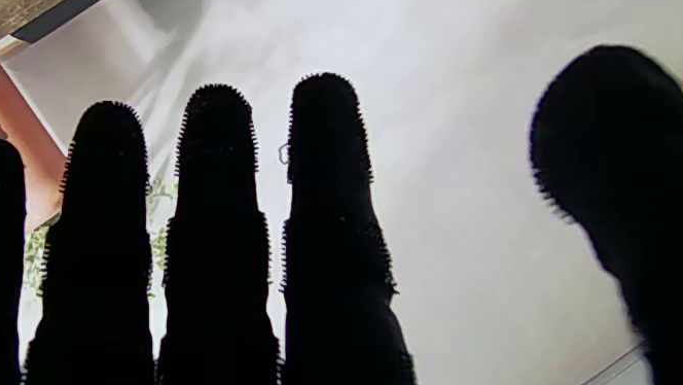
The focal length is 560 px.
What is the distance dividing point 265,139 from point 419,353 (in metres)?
0.284

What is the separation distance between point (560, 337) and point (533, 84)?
0.907ft

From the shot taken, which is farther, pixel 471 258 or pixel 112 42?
pixel 471 258

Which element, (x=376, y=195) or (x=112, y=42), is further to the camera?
(x=376, y=195)

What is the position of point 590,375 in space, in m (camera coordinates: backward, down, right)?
(-0.709, 0.194, 0.261)

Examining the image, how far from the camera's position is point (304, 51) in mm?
585

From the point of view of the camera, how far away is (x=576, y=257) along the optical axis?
2.272ft

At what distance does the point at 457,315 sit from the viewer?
0.666m

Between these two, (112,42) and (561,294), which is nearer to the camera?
(112,42)

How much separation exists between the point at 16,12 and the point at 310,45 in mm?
303

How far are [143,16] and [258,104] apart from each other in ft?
0.482

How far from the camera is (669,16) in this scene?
2.293ft

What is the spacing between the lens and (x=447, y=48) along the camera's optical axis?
24.93 inches

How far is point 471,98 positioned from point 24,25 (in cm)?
46.1

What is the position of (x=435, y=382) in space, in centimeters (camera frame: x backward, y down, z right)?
(-66.7, 20.1, 9.4)

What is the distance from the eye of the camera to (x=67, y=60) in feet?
1.621

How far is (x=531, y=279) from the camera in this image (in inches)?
26.91

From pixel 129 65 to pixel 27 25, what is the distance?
10.9cm

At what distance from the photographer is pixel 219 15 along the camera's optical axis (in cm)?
54.7

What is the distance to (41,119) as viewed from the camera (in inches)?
19.37

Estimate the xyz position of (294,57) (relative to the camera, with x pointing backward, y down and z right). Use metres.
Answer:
(-0.581, -0.142, -0.049)
